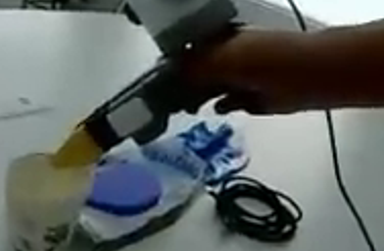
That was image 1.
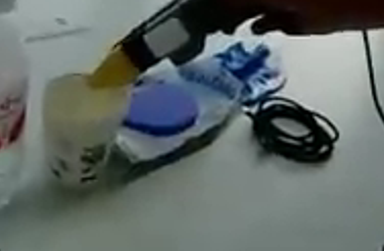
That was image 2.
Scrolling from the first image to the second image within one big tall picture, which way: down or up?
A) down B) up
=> A)
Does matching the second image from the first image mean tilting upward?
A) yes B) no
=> B)
